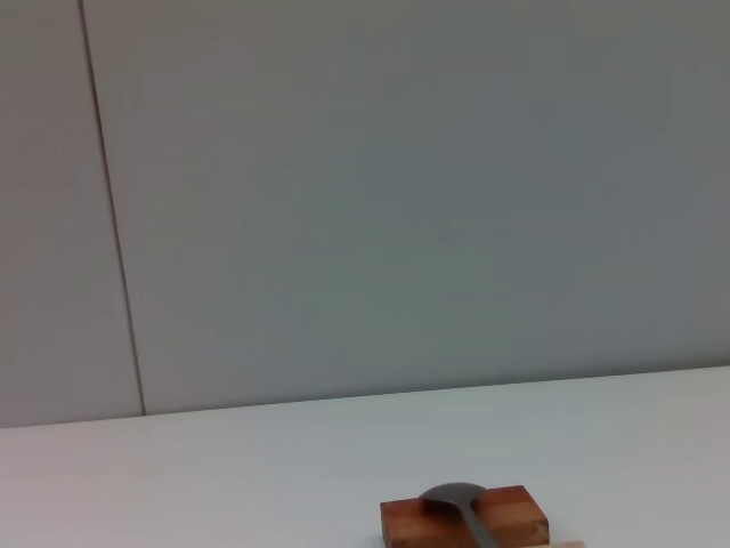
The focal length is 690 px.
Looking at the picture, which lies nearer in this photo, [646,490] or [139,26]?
[646,490]

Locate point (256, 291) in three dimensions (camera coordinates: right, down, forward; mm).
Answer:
(-66, 10, 454)

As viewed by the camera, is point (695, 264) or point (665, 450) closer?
point (665, 450)

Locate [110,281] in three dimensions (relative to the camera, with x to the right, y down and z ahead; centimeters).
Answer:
(-15.9, 0.3, 45.0)

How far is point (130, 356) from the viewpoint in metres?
0.462

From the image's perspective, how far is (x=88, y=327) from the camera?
1.497 ft

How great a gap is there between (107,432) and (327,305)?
162mm

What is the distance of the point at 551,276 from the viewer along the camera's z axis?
0.456m

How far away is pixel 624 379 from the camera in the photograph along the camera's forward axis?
17.92 inches

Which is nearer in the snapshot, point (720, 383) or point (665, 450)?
point (665, 450)

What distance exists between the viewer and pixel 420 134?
17.08 inches

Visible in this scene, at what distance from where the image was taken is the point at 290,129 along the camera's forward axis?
431 mm

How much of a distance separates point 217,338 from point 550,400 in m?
0.217

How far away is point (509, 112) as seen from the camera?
432 mm

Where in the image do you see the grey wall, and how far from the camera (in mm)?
(434, 195), 443 mm

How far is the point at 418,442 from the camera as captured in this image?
386 mm

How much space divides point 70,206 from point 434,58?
0.243 m

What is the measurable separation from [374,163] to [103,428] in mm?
245
